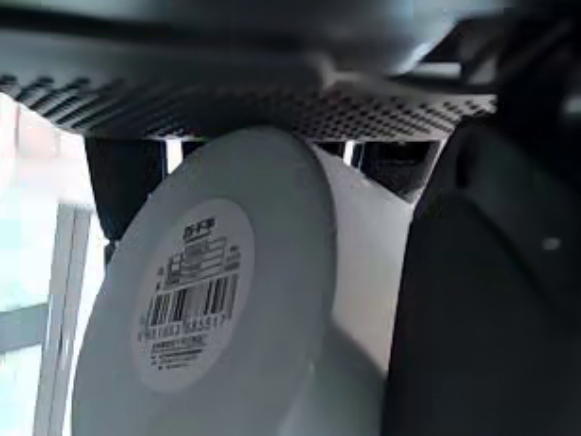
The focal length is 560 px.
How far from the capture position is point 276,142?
85 millimetres

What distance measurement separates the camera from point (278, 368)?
2.56 inches

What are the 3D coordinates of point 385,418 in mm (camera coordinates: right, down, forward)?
(12, 24, 66)

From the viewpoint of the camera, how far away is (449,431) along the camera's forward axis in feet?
0.178

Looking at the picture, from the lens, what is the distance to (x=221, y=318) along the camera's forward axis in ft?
0.250

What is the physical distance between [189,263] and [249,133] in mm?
23

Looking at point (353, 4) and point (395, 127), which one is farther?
point (395, 127)

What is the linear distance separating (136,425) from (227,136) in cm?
4.8

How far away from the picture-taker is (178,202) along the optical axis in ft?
0.320

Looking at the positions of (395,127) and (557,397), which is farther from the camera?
(395,127)

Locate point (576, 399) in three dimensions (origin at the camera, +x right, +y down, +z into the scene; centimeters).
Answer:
(2.3, 1.4, 4.4)

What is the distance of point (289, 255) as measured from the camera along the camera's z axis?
0.072 m

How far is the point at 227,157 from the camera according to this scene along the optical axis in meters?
0.092

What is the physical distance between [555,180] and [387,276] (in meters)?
0.026

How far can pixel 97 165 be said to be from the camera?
121mm

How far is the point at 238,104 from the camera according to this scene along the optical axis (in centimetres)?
8.7

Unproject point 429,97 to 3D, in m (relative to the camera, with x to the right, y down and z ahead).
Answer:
(0.019, -0.016, 0.081)

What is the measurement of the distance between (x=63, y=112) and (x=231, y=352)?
4.5 centimetres

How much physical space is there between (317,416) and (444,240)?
0.024 metres
